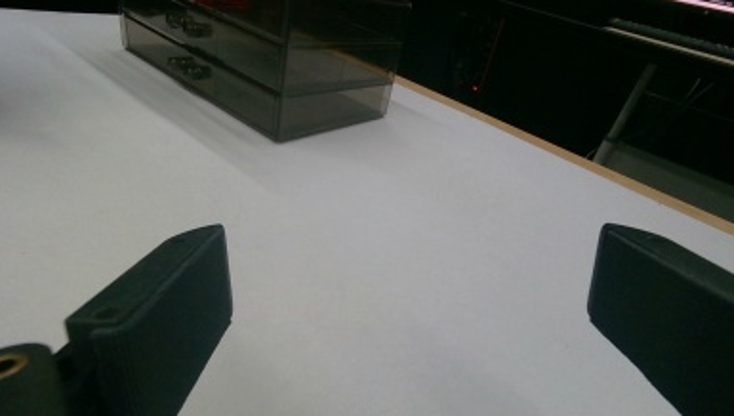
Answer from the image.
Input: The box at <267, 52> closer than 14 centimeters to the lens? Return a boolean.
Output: false
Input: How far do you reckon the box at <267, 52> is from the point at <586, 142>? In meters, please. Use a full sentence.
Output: The direct distance between the box at <267, 52> and the point at <586, 142> works out to 1.750 meters.
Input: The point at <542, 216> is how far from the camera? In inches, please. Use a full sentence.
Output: The camera is separated from the point at <542, 216> by 11.7 inches.
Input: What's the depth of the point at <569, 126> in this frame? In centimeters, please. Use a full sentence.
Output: The point at <569, 126> sits 175.8 centimeters from the camera.
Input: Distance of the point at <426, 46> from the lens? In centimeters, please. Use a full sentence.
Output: The distance from the camera to the point at <426, 46> is 159.8 centimeters.
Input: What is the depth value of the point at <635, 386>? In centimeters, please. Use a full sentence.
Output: Relative to the camera, the point at <635, 386> sits at a depth of 17.8 centimeters.
